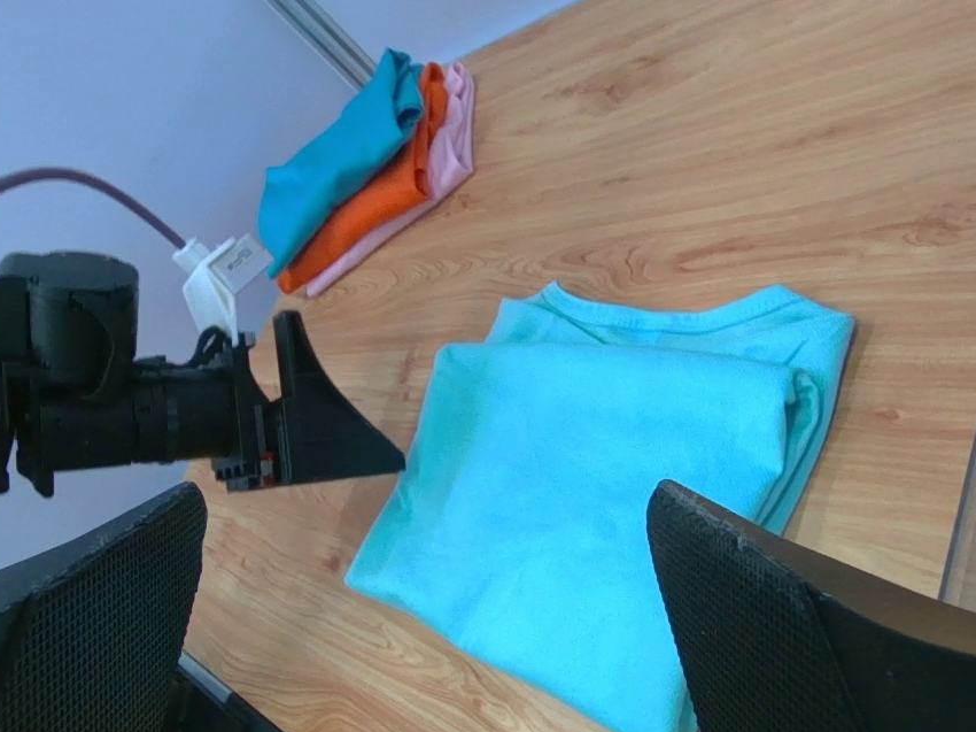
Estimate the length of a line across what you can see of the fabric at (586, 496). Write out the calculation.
Real size ≈ 22.1 cm
Edges: (509, 671), (668, 314)
Size in pixels = √((668 - 509)² + (671 - 314)²) = 391 px
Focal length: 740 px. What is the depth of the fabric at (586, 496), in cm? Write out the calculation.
Distance from the camera = focal length × real size / size in pixels = 740 × 22.1 / 391 = 41.8 cm
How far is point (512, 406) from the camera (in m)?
0.451
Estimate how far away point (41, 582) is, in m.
0.093
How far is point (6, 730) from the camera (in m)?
0.080
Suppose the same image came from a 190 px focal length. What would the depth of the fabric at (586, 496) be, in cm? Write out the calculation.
Distance from the camera = focal length × real size / size in pixels = 190 × 22.1 / 391 = 10.7 cm
